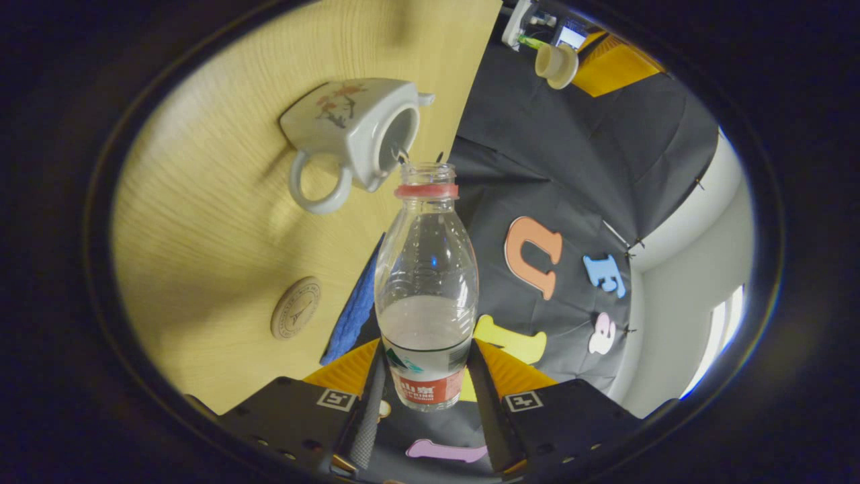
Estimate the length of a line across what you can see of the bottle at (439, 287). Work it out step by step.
Actual size: about 5.0 cm
Opposite edges: (374, 287), (478, 287)
Apparent size = 478 - 374 = 104 px
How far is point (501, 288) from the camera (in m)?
0.692
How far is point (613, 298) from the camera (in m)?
0.617
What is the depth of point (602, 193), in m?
0.629
